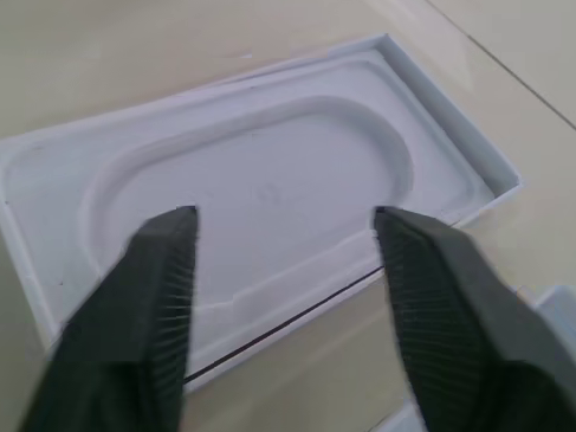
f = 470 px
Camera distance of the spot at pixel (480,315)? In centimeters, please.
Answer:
6.5 centimeters
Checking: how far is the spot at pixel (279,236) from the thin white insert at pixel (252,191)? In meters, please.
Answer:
0.019 meters
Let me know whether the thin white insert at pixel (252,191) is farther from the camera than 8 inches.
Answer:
no
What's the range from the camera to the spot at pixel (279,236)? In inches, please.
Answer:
5.7 inches
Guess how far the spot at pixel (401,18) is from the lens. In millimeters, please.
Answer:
268 millimeters
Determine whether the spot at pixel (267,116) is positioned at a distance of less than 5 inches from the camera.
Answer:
no
